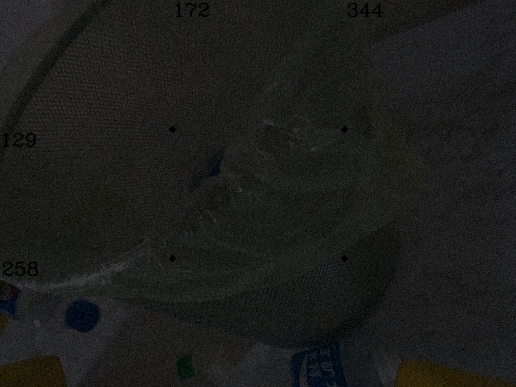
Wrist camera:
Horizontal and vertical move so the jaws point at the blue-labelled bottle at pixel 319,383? About 7.1 cm to the right and 16.3 cm down.
